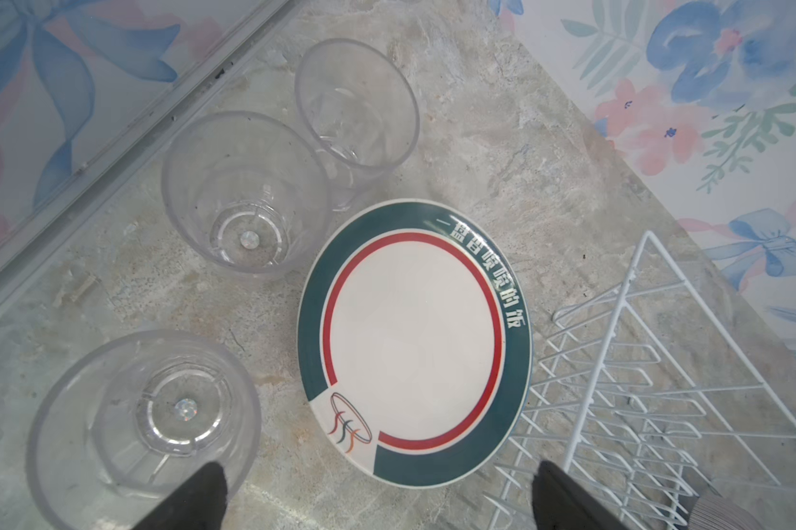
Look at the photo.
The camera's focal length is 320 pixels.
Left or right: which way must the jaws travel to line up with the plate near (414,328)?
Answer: Right
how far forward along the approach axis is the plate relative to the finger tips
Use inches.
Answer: 6.3 inches
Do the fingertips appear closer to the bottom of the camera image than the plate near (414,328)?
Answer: Yes
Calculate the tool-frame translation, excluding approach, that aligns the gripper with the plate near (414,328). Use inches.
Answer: 1.2 inches to the right, 2.0 inches down
